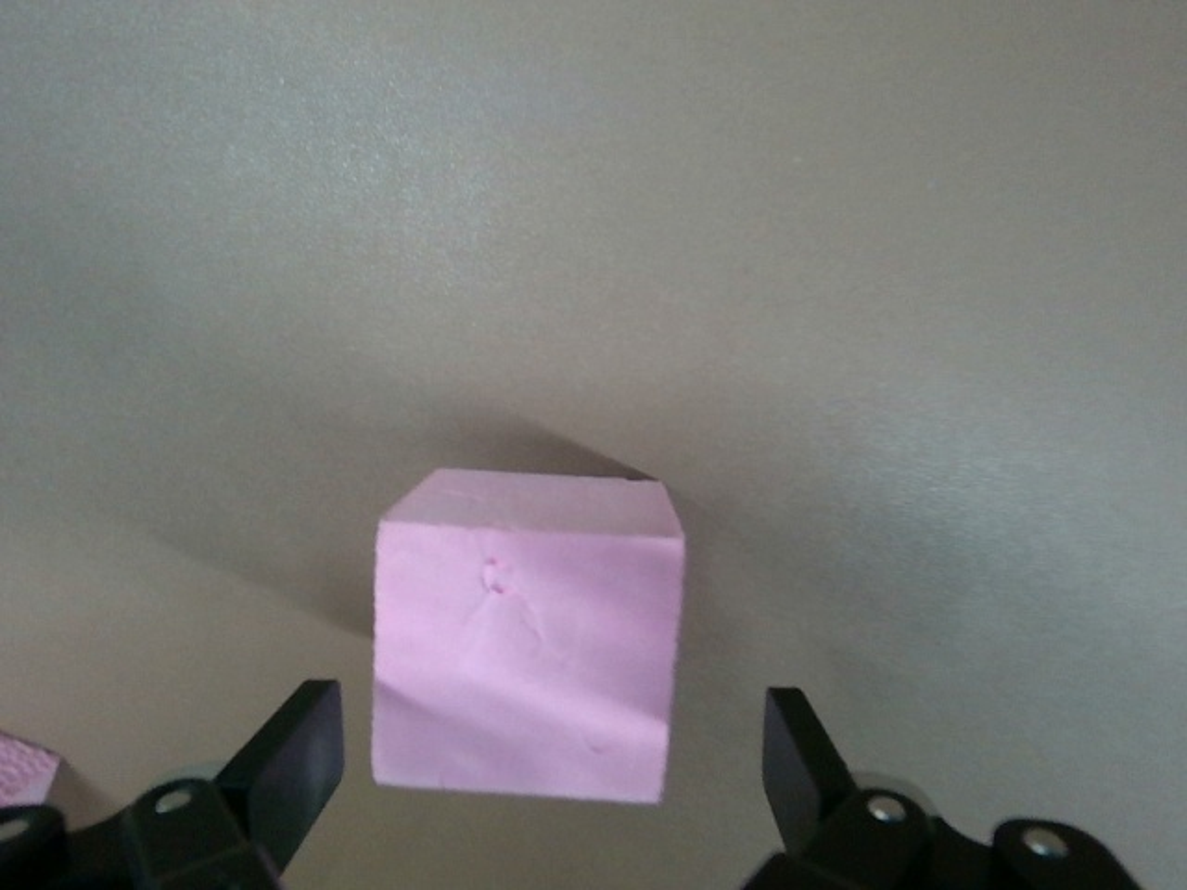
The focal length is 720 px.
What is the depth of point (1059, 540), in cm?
20.9
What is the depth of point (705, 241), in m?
0.19
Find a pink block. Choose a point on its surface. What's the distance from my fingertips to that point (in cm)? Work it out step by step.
Where the fingertips would meet: pixel (554, 724), depth ≈ 16.4 cm
Pink block: pixel (529, 588), depth ≈ 14.9 cm
Forward = object depth - fingertip depth = 14.9 - 16.4 = -1.5 cm
Right of the fingertips ≈ -0.4 cm
Down from the fingertips ≈ -3.4 cm
Total distance = √(forward² + right² + down²) = √((-1.5)² + (-0.4)² + (-3.4)²) = 3.7 cm
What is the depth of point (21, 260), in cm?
19.3
